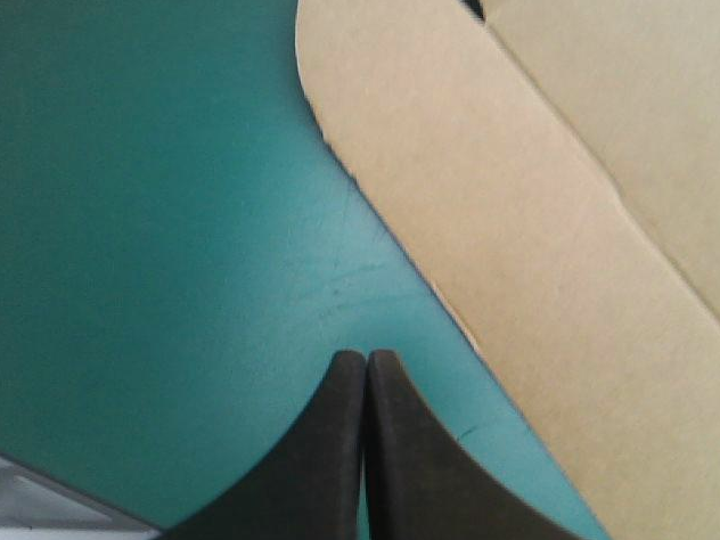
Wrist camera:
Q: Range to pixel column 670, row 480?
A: About 273 mm.
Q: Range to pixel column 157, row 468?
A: About 288 mm.
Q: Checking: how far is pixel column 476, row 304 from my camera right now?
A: About 284 mm.
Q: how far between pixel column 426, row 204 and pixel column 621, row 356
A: About 120 mm.
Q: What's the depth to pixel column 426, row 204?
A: About 286 mm.
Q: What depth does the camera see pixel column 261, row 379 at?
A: About 289 mm.
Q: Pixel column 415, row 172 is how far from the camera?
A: About 289 mm.
